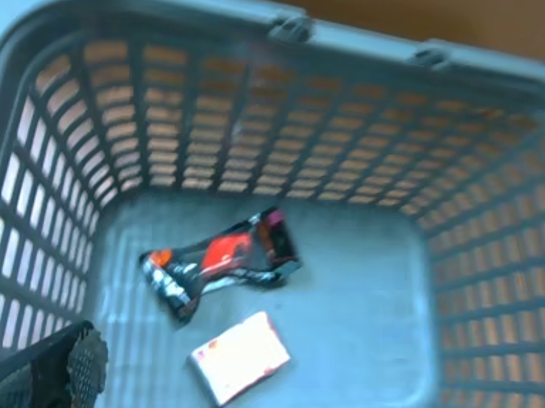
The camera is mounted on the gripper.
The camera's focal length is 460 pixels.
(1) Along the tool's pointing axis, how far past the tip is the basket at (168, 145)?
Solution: Around 0.287 m
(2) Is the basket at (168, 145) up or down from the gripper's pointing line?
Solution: Down
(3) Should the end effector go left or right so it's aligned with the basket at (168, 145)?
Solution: Left
